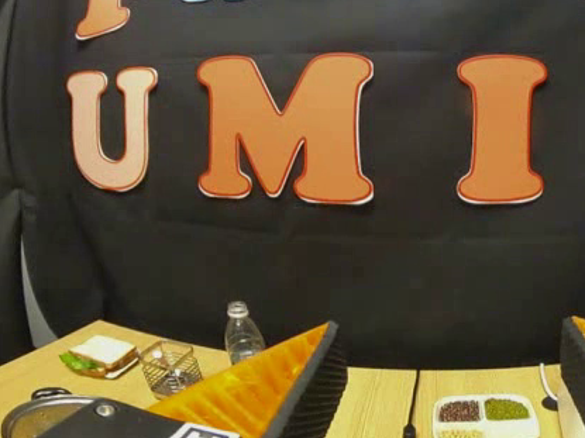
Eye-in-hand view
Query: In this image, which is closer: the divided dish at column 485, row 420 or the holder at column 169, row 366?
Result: It looks like the divided dish is nearer.
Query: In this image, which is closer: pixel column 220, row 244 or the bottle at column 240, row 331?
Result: It looks like the bottle at column 240, row 331 is nearer.
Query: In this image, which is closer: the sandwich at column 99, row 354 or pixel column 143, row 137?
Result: It looks like the sandwich at column 99, row 354 is nearer.
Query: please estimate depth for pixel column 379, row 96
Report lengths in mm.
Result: About 764 millimetres from the camera.
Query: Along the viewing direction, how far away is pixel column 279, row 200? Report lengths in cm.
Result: 86.2 centimetres or so.
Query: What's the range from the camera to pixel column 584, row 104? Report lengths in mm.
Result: It's about 646 millimetres away.
